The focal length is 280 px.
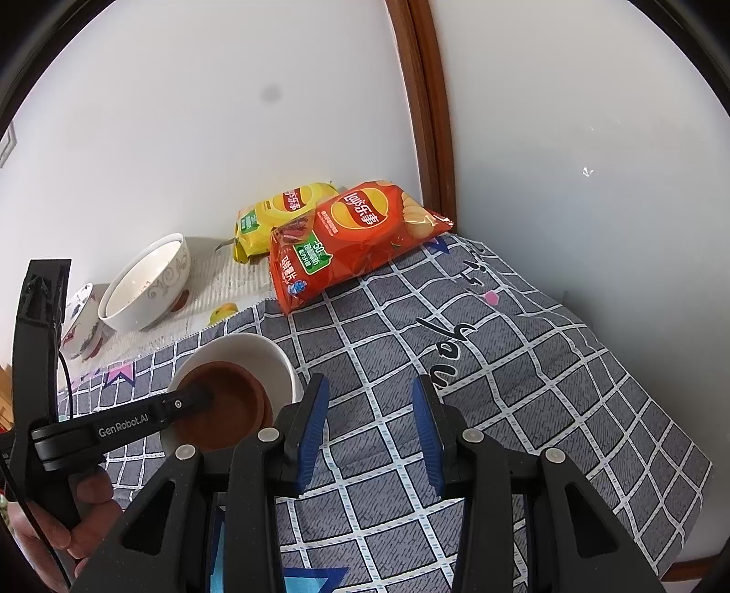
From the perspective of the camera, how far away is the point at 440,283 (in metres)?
0.27

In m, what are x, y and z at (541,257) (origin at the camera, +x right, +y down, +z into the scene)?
(0.245, -0.076, 0.348)

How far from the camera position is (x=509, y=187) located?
0.35m

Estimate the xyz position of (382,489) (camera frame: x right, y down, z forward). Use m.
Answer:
(0.008, 0.119, 0.160)

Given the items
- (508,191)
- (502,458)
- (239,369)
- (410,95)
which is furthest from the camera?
(410,95)

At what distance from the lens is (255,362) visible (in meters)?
0.20

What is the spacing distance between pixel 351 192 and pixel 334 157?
184 millimetres

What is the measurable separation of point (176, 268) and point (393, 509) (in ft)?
1.25

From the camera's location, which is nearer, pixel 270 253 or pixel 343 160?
pixel 270 253

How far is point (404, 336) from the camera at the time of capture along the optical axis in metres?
0.24

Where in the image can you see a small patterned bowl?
(80, 315)

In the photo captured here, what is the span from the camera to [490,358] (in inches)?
7.65

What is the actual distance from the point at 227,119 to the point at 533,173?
46.0cm

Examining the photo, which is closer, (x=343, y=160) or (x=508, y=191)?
(x=508, y=191)

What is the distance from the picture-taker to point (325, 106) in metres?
0.37

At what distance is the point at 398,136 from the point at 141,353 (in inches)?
21.73

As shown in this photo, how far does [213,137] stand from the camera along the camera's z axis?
0.34m

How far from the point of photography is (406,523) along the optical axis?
0.461 ft

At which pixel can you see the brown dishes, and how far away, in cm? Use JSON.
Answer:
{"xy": [219, 402], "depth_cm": 17.0}
